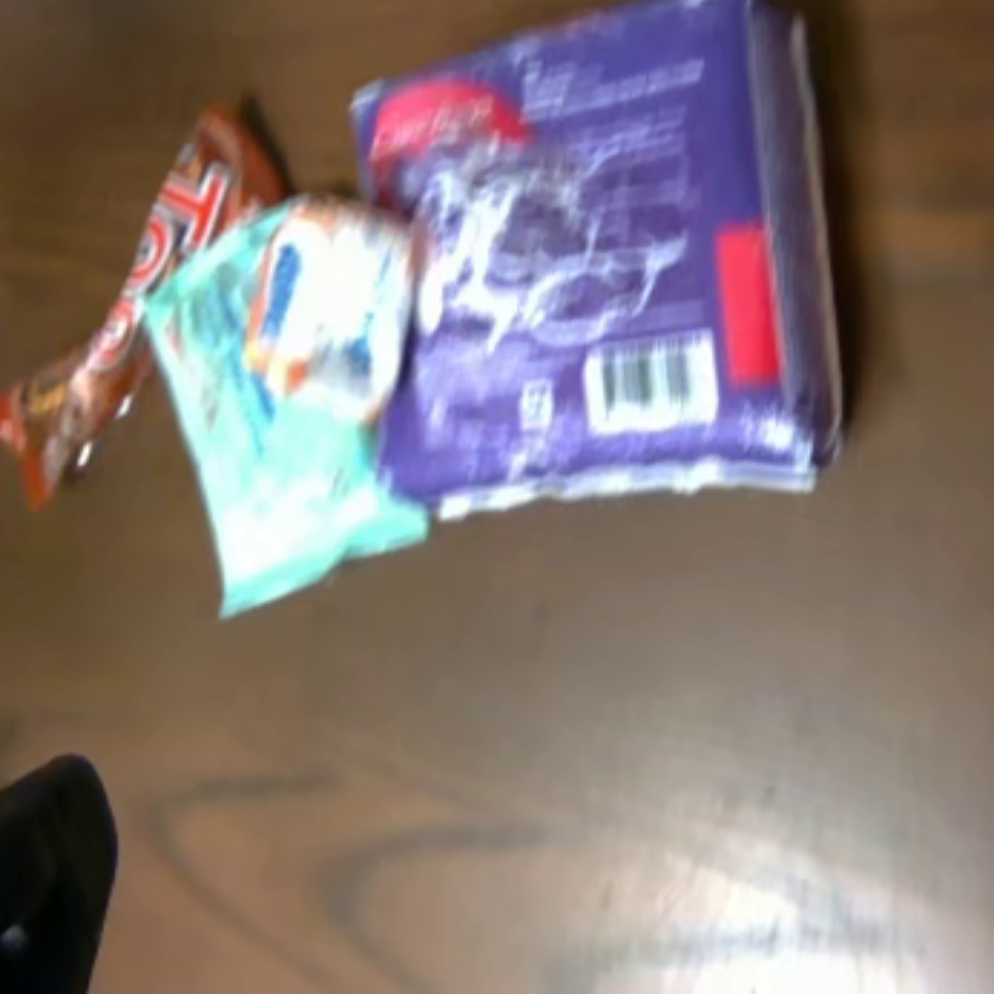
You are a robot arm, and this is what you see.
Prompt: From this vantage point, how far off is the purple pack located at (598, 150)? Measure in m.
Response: 0.24 meters

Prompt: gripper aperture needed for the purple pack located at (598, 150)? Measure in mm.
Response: 104 millimeters

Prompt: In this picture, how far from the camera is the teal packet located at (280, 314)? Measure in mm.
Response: 248 millimeters

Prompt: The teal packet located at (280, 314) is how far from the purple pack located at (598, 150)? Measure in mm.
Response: 94 millimeters

